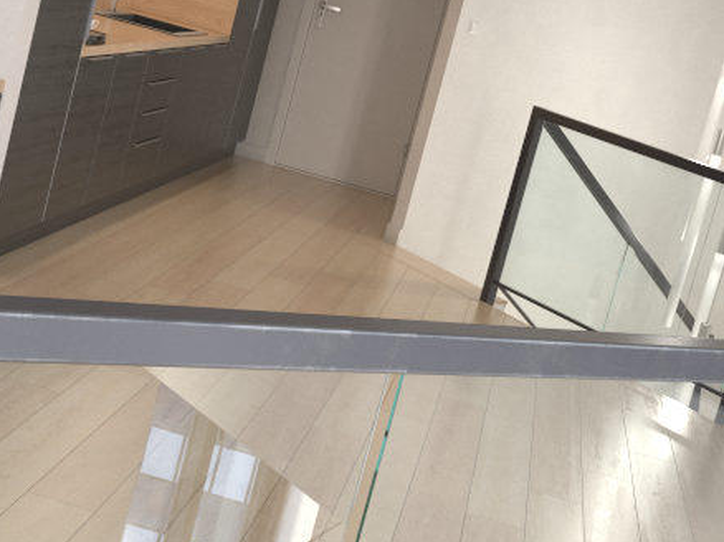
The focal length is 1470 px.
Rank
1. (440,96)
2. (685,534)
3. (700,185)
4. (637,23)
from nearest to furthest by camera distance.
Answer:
(685,534)
(700,185)
(440,96)
(637,23)

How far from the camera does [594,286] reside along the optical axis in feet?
22.1

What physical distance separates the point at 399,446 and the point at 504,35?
6554mm

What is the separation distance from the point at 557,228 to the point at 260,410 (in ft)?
17.9

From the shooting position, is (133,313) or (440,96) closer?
(133,313)

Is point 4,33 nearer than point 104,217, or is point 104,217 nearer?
point 4,33

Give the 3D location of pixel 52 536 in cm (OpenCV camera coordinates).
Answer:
(-31, 26, 149)

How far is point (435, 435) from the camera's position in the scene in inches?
69.5

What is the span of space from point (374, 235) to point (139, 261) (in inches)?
87.2

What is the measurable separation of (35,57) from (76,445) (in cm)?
412

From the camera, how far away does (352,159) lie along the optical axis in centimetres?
967

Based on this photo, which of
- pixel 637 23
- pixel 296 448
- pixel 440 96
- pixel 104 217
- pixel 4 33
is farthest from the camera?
pixel 637 23

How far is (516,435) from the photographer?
72.9 inches

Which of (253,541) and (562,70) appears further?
(562,70)

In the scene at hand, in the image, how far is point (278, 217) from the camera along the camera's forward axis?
26.3ft

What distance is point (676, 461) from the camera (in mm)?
2071

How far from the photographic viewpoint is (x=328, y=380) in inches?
64.5

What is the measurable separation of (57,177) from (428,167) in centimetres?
260

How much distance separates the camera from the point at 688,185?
6.35m

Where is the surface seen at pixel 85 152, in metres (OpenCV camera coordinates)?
(-1.19, -0.51, 6.31)

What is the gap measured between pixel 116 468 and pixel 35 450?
97mm

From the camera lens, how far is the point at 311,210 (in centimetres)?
848

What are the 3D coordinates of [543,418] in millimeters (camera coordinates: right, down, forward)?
(231, 188, 1873)
